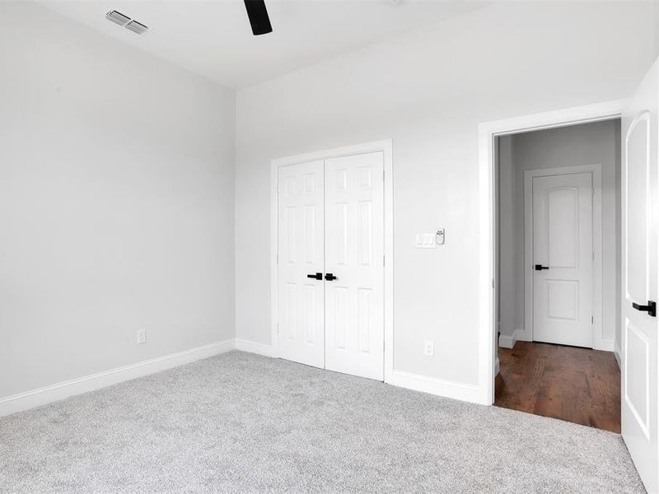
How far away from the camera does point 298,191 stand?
4098 millimetres

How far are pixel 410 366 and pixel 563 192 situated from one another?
10.3 feet

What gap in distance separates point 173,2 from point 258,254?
2.45 meters

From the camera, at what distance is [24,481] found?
6.58 feet

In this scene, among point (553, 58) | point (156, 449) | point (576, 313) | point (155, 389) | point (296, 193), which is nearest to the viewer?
point (156, 449)

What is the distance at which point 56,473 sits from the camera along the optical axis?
2070 millimetres

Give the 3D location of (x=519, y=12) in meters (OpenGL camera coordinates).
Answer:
(1.35, 1.67, -2.89)

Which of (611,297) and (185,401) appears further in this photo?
(611,297)

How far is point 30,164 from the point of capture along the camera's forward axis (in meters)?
2.92

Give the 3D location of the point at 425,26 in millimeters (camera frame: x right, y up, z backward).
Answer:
(783, 1805, -3297)

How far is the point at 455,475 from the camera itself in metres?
2.09

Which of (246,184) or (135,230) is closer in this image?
(135,230)

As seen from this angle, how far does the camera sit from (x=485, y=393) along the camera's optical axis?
3.01m

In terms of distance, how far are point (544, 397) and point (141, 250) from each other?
3676mm

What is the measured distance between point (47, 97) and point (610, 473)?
14.5 ft

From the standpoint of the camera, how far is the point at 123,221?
11.6 feet

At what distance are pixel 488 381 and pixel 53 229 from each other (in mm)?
3508

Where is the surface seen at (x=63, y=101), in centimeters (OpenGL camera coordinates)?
(-211, 116, -312)

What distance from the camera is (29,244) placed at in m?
2.91

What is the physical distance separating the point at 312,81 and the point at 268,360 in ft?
9.46

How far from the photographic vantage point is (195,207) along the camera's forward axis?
4.17 meters

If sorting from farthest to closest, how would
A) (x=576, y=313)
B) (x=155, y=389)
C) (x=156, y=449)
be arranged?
(x=576, y=313) > (x=155, y=389) > (x=156, y=449)
